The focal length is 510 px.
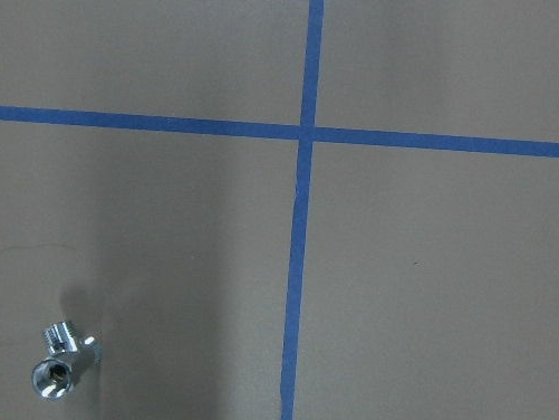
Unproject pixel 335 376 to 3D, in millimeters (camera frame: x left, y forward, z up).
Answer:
(-40, 373, -118)

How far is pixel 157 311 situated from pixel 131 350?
1.34 inches

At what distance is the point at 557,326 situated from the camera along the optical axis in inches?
14.64

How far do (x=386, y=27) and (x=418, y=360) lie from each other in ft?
0.776

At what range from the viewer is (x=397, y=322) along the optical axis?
0.371 meters

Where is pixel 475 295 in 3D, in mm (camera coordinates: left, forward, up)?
(-139, 370, -60)

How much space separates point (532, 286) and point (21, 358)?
1.206ft

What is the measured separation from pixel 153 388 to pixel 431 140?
0.265 m

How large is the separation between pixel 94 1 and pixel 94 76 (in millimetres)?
53

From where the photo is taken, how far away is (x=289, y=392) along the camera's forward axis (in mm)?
373

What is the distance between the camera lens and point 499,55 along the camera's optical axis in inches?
14.14

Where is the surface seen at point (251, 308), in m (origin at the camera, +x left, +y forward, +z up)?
(0.020, 0.369, -0.070)

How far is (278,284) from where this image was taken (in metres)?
0.368

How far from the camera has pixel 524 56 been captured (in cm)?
35.9

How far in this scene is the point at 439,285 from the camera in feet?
1.211

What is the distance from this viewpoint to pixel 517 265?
1.210 feet

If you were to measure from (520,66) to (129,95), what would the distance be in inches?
10.86

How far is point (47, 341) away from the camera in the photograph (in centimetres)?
33.7
